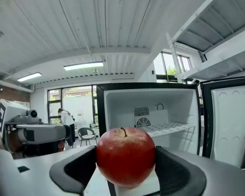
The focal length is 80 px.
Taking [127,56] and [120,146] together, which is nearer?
[120,146]

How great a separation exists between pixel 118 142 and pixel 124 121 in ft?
1.175

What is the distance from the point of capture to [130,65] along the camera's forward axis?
3.139 metres

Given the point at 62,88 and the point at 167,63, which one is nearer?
the point at 62,88

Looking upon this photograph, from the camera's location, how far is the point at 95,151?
96mm

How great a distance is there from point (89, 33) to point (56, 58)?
3.864ft

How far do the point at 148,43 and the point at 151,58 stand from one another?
45.1 cm

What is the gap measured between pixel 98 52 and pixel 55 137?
2.338m

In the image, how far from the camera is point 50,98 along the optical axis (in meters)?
3.705

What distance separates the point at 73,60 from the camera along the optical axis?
2.432 meters

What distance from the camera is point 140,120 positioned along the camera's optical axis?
452mm

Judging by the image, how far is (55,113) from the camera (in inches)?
143.50

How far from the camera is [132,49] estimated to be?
2.128 metres

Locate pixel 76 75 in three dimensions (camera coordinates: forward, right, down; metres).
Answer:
(3.527, -2.066, -1.042)

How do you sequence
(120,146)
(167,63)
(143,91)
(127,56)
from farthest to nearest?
(167,63)
(127,56)
(143,91)
(120,146)

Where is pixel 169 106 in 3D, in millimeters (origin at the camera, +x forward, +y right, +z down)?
(457, 278, 45)

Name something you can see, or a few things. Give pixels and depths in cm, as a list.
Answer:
- red apple (126, 156): 8.1 cm
- open fridge (146, 115): 46.0 cm

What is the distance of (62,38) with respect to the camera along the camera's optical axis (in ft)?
4.877
